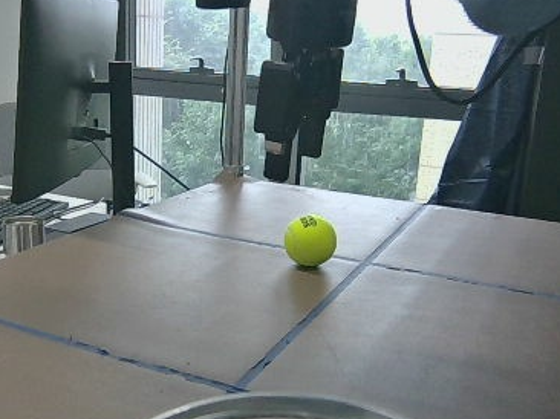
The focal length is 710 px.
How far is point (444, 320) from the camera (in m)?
0.767
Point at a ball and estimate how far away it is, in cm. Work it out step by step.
Position in the image: (311, 236)
Edge pixels: (310, 214), (310, 266)
Apparent span = 266 - 214 = 52 px
Actual span: about 6.6 cm
Depth = focal length * actual span / apparent span = 710 * 6.6 / 52 = 90.1 cm
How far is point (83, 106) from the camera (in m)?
1.234
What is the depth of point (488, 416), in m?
0.573
